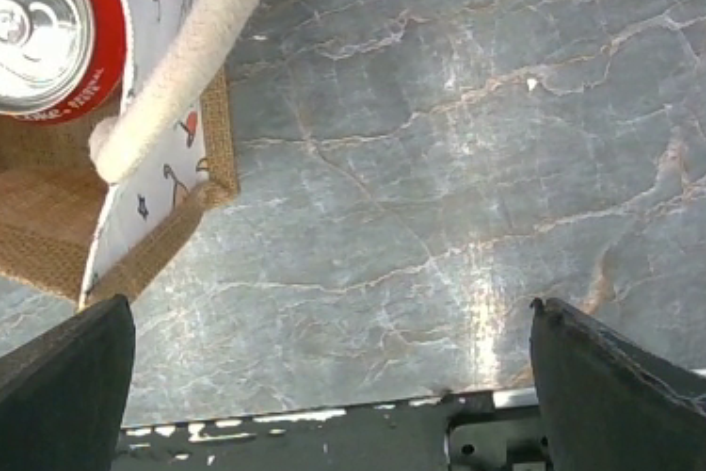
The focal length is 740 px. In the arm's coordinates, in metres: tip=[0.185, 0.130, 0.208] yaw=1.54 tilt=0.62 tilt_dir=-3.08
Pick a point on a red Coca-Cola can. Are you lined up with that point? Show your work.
Red Coca-Cola can: at (19, 2)
Going straight down, the gripper lands at: (359, 161)
Gap right in the picture ~ -0.097 m
Gap up in the picture ~ 0.066 m
Picture right, in the arm's axes = (cos(yaw), sin(yaw)) = (cos(1.54), sin(1.54)) = (0.031, 1.000)
Picture up, in the arm's axes = (-sin(yaw), cos(yaw)) = (-1.000, 0.031)
Move = gap right * picture right + gap up * picture up = -0.097 * (0.031, 1.000) + 0.066 * (-1.000, 0.031) = (-0.069, -0.095) m
Goal = tip + move = (0.185, 0.130) + (-0.069, -0.095) = (0.116, 0.035) m
Length of the move = sqrt((-0.069)**2 + (-0.095)**2) = 0.117 m
Lined up (within 0.02 m)? 0.117 >= 0.02, so no
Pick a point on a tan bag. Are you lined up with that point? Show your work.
Tan bag: at (23, 219)
Going straight down, the gripper lands at: (359, 161)
Gap right in the picture ~ -0.103 m
Gap up in the picture ~ 0.001 m
Picture right, in the arm's axes = (cos(yaw), sin(yaw)) = (cos(1.54), sin(1.54)) = (0.031, 1.000)
Picture up, in the arm's axes = (-sin(yaw), cos(yaw)) = (-1.000, 0.031)
Move = gap right * picture right + gap up * picture up = -0.103 * (0.031, 1.000) + 0.001 * (-1.000, 0.031) = (-0.004, -0.103) m
Goal = tip + move = (0.185, 0.130) + (-0.004, -0.103) = (0.181, 0.027) m
Length of the move = sqrt((-0.004)**2 + (-0.103)**2) = 0.103 m
Lined up (within 0.02 m)? 0.103 >= 0.02, so no
